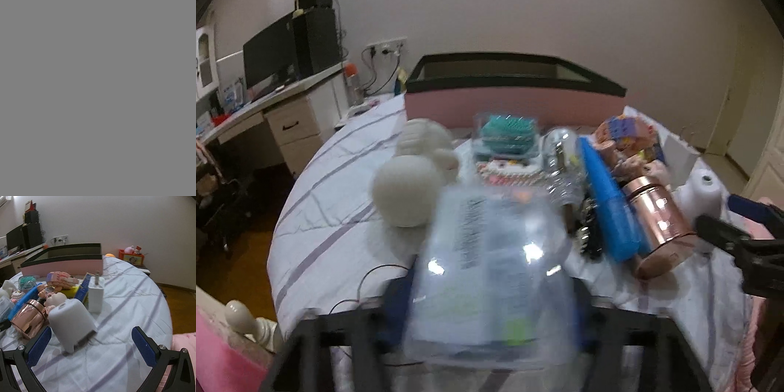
Question: Guess how far the white charger @ (96,294) is from the lens. Report lengths in m. Digits only.
Answer: 0.146

Question: i need the depth for the rose-gold cup @ (30,319)
Report lengths in m. Digits only.
Answer: 0.107

Question: Determine whether the spot at pixel (117,250) is positioned farther from the camera than the doll @ (55,297).
Answer: yes

Question: Quick one: the blue tube @ (25,299) or the spot at pixel (87,271), which is farther out from the camera?
Answer: spot at pixel (87,271)

Question: Please estimate how far the doll @ (55,297) lies from the spot at pixel (74,339). Report lengths in m. Digits only.
Answer: 0.075

Question: Distance of the spot at pixel (113,233) from the lens? Report lengths in m. Digits only.
Answer: 1.138

